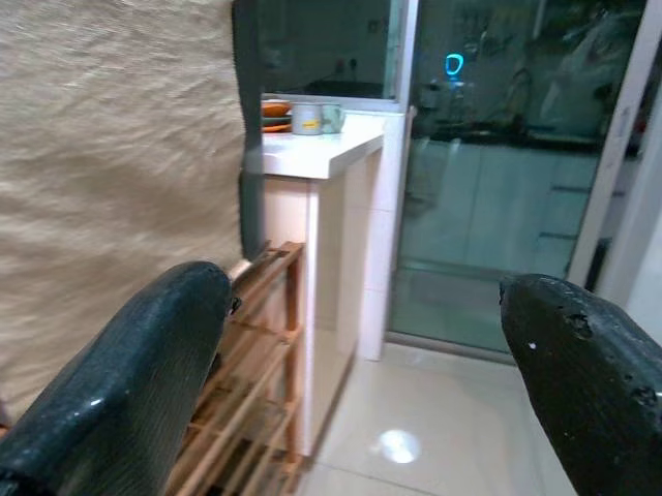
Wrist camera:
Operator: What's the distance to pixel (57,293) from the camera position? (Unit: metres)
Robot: 0.317 m
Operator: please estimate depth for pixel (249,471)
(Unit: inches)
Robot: 32.1 in
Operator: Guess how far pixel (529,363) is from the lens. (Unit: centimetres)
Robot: 8.8 cm
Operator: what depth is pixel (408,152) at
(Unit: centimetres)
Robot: 119.8 cm
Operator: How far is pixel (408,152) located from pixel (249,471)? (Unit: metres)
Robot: 0.886 m
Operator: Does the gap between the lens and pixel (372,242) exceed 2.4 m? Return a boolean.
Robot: false
